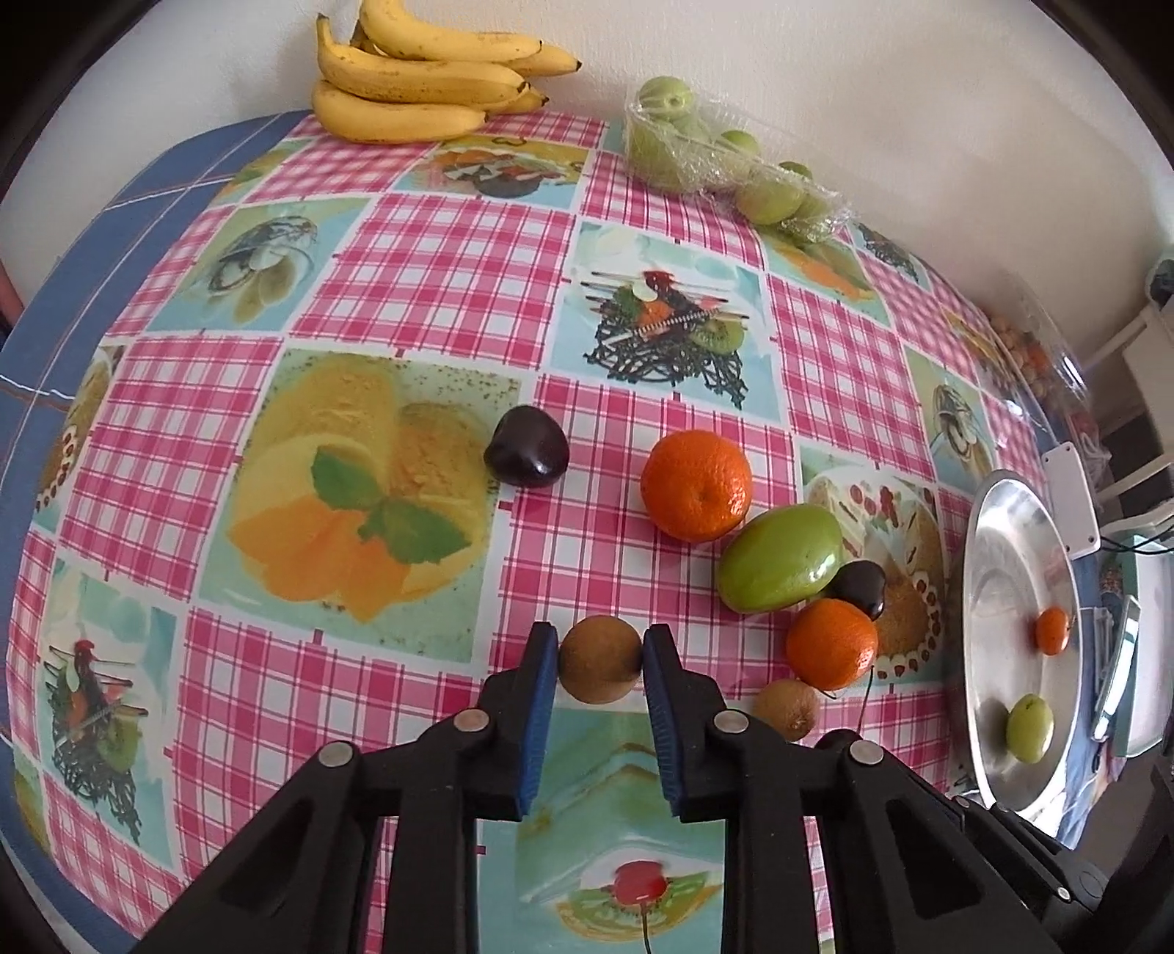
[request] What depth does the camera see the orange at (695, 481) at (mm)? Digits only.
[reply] 148
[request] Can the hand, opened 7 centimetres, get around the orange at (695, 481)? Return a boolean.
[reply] true
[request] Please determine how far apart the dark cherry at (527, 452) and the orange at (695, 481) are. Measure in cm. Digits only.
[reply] 5.7
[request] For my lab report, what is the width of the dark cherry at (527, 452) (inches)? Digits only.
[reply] 1.1
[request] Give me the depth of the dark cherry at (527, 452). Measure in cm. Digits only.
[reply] 15.1
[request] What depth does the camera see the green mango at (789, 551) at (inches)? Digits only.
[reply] 5.8
